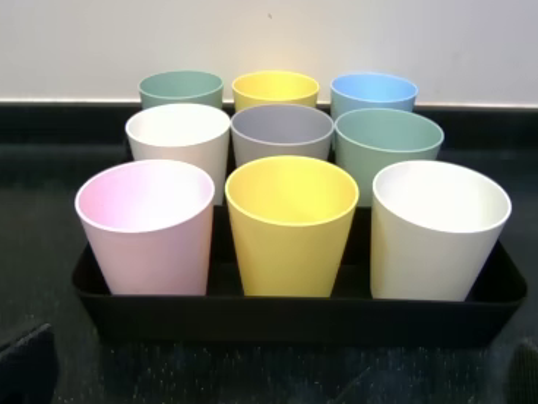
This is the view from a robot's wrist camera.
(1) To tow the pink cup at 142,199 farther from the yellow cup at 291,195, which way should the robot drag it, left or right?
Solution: Left
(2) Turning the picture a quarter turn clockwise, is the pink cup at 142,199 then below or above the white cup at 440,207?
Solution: Above
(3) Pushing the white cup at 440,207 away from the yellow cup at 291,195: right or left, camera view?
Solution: Right
